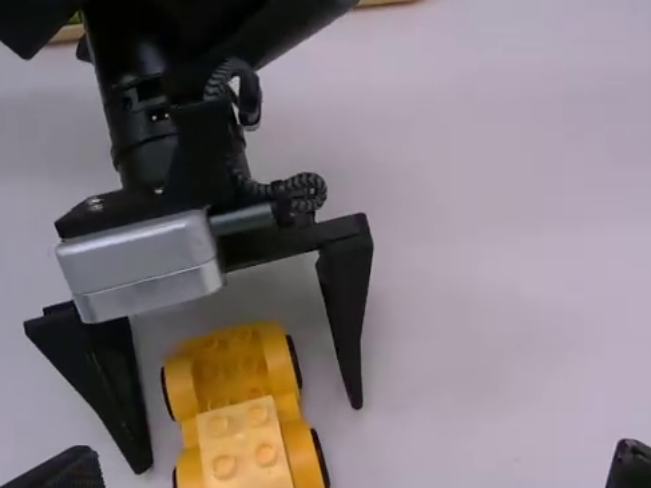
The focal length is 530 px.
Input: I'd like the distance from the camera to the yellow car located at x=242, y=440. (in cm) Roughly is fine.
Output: 20 centimetres
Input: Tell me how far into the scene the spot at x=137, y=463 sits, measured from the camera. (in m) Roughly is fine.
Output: 0.22 metres
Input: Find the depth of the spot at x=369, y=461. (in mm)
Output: 231 millimetres
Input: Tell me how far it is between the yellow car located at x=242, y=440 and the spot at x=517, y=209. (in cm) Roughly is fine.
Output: 22 centimetres
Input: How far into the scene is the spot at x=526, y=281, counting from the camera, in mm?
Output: 291 millimetres
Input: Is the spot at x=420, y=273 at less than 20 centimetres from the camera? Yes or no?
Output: No
